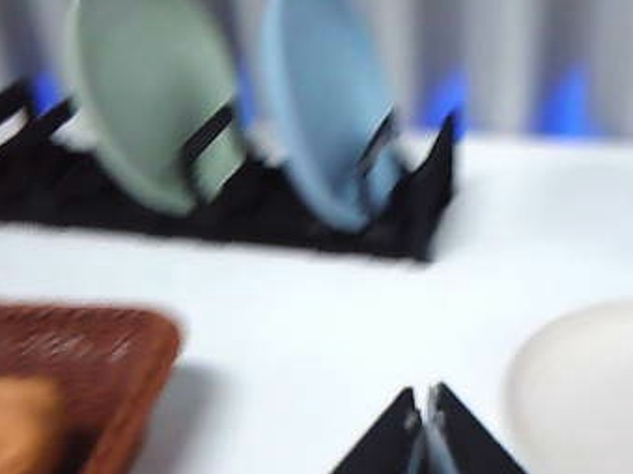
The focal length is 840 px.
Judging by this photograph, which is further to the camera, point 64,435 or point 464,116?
point 464,116

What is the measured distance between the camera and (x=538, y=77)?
0.790 m

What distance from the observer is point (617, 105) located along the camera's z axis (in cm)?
78.3

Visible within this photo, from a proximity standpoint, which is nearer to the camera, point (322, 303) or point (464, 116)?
point (322, 303)

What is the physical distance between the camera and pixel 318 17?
0.667 m

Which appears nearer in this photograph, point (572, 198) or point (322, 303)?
point (322, 303)

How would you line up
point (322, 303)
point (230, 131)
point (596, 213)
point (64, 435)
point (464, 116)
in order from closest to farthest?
point (64, 435)
point (322, 303)
point (596, 213)
point (230, 131)
point (464, 116)

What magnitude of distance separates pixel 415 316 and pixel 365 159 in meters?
0.131

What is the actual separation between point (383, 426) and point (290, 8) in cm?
54.5

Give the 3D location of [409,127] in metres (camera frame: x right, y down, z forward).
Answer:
(0.094, -0.111, 0.848)

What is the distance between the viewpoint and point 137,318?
49.9 cm

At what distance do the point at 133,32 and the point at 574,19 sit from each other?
1.288 feet

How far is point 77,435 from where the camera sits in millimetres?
498

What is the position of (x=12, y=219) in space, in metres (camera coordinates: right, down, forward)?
(-0.249, -0.014, 0.739)

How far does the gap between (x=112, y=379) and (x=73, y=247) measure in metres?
0.227

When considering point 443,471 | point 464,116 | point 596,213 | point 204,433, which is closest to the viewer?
point 443,471

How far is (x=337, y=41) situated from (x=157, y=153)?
170 mm

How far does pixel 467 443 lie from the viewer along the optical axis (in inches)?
4.14

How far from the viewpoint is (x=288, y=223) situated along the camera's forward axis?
0.673 metres

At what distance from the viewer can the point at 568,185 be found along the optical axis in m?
0.730

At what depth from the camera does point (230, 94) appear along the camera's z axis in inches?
30.25

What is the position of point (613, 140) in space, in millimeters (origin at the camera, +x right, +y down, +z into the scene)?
(291, -95, 800)

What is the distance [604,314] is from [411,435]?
453mm
